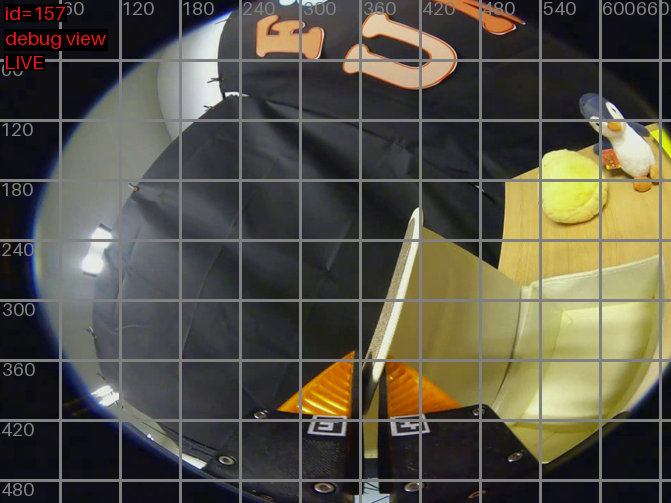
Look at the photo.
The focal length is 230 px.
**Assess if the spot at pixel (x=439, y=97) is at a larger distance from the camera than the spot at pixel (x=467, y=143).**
nope

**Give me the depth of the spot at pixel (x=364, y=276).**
approx. 0.763 meters

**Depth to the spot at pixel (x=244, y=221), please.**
approx. 0.740 meters

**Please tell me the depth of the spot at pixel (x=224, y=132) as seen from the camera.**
approx. 0.788 meters

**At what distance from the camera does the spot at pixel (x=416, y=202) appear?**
approx. 0.820 meters

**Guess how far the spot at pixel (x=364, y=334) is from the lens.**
approx. 0.726 meters

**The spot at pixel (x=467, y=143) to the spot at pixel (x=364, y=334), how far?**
approx. 0.883 meters

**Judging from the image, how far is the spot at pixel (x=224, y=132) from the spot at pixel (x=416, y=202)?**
approx. 0.899 meters

